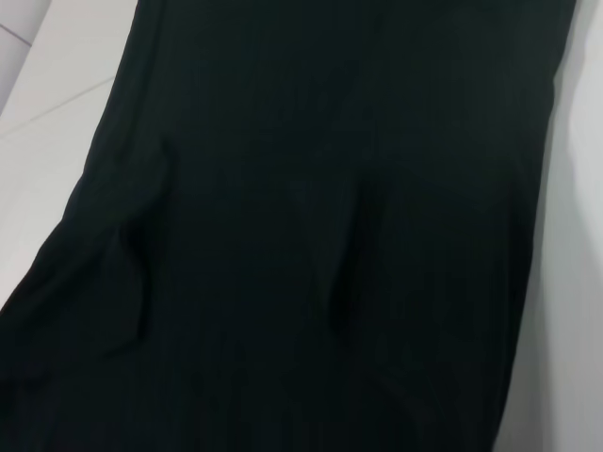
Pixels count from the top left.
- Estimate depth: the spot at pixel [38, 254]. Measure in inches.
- I'd say 20.2 in.
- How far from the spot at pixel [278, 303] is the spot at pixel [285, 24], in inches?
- I get 8.7 in.
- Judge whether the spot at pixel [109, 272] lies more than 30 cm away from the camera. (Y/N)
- Y
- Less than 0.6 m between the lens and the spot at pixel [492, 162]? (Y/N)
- Y
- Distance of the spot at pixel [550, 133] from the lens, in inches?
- I'd estimate 10.0 in.
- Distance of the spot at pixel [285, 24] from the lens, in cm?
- It's roughly 41.6 cm from the lens.
